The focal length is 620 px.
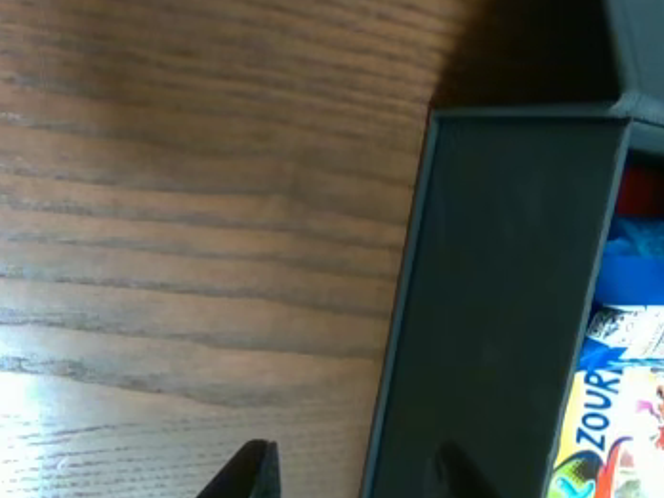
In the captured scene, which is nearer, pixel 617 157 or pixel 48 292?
pixel 617 157

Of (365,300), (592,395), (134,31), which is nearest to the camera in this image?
(134,31)

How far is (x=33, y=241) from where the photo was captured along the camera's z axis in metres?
0.171

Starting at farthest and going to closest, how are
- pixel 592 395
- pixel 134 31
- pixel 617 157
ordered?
pixel 592 395, pixel 134 31, pixel 617 157

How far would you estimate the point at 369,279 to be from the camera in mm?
210

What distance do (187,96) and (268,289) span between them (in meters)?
0.063

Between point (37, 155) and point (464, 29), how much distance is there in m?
0.137

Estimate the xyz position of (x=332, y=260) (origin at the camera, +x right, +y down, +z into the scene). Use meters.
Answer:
(0.000, 0.004, 0.204)

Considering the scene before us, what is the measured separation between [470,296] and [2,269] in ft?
0.428

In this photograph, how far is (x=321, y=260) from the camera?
0.666ft

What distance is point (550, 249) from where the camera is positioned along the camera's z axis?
0.152m

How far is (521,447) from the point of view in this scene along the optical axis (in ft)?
0.511

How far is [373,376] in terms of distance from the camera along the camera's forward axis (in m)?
0.219

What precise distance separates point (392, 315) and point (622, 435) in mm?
84

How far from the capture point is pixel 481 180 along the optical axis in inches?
7.14

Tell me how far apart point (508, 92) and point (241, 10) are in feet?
0.317

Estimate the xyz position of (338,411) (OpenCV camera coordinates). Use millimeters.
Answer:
(2, 57, 217)

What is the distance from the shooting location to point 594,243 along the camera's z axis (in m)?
0.140

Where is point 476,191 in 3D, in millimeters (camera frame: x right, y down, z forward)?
(43, -17, 183)

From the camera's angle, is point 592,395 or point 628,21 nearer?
point 628,21

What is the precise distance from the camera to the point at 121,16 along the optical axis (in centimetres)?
16.7

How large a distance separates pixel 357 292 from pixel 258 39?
0.284 ft
